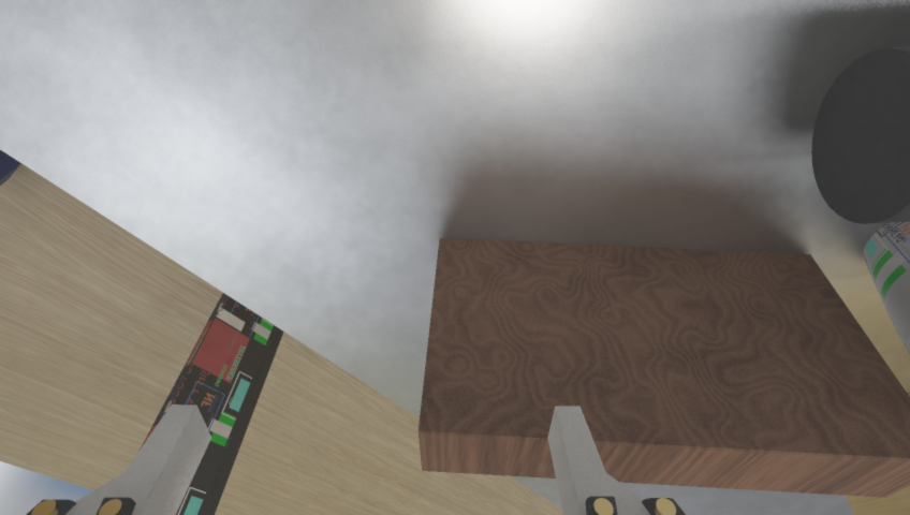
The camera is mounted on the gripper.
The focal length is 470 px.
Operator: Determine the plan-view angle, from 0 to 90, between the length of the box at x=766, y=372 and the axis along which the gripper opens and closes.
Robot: About 1 degree.
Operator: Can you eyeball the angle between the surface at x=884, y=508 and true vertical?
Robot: About 0 degrees.
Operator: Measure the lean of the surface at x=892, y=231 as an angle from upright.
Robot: About 11 degrees.
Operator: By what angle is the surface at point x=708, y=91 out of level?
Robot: About 0 degrees.
